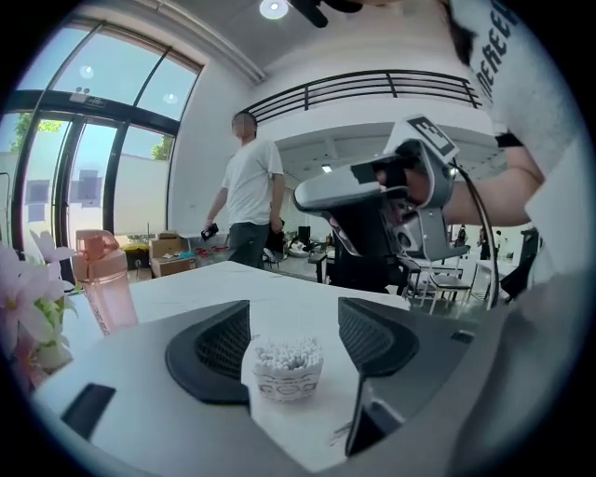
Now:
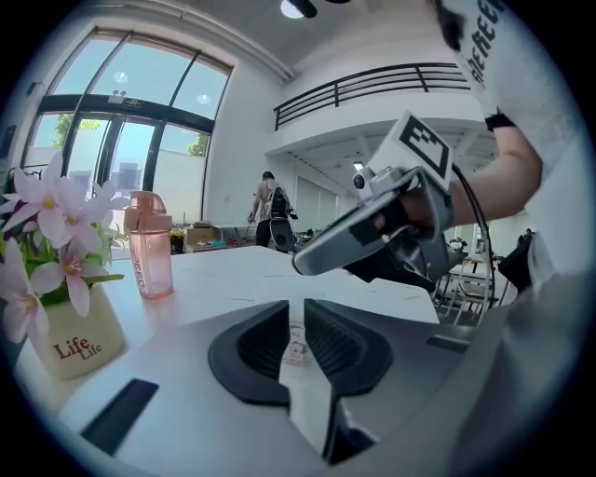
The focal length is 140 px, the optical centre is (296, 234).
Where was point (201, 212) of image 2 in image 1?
[166, 222]
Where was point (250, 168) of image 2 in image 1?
[216, 172]
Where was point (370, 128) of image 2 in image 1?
[338, 131]
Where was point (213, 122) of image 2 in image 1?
[179, 124]
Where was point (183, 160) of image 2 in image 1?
[147, 165]
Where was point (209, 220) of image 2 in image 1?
[175, 229]
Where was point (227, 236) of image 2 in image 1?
[195, 245]
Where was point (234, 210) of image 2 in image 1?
[200, 217]
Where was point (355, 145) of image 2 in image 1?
[323, 148]
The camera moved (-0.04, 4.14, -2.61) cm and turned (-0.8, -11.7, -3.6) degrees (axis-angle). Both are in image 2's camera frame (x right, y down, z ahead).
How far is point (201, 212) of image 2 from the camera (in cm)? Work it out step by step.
In image 1: (166, 222)
Lens distortion: too large to triangulate
Estimated depth: about 217.5 cm
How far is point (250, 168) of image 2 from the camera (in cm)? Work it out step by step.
In image 1: (216, 172)
Lens distortion: too large to triangulate
Estimated depth: about 248.8 cm
